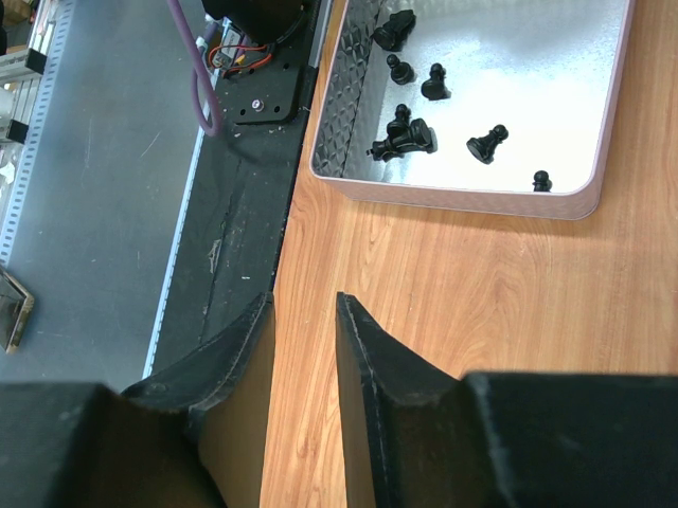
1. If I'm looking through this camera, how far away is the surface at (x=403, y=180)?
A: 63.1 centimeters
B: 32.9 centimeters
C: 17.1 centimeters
B
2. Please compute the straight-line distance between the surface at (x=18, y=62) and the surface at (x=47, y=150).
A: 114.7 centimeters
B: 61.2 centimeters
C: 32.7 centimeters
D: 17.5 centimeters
D
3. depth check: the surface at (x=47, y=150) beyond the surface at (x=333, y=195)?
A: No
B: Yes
B
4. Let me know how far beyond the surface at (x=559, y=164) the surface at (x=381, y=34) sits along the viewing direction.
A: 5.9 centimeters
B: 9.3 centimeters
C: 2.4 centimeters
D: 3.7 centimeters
A
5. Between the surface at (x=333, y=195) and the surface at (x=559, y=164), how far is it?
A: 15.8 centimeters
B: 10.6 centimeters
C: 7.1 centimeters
A
